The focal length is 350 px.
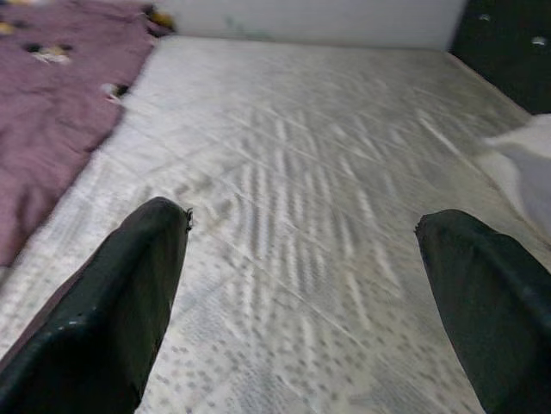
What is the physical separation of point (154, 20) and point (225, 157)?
0.801 meters

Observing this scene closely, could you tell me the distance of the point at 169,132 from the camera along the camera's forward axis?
782mm

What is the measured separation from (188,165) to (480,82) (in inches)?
39.94

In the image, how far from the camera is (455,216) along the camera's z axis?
90mm

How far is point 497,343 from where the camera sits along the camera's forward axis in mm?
70

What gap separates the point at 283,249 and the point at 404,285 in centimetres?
18.4

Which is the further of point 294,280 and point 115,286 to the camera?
point 294,280

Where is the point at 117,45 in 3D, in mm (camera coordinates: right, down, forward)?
(-488, -498, 1095)

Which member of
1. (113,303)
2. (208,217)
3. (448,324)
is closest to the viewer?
(113,303)

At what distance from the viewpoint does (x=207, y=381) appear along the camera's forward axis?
39.0 centimetres

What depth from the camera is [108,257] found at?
0.222ft

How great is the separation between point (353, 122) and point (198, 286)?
592mm

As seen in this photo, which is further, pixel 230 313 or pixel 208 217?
pixel 208 217

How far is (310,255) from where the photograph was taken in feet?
1.762

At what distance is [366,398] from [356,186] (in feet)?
1.277

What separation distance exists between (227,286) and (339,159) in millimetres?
393

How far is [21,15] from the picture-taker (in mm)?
1128

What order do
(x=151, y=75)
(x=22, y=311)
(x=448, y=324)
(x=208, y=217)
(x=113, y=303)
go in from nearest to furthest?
(x=113, y=303)
(x=448, y=324)
(x=22, y=311)
(x=208, y=217)
(x=151, y=75)

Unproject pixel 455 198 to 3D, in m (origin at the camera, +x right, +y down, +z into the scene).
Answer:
(0.355, -0.012, 0.683)

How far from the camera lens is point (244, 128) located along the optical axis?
2.678ft

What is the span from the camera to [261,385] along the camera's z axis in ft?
1.281

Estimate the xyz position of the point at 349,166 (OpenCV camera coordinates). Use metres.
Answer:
(0.158, -0.079, 0.732)

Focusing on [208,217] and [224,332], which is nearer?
[224,332]
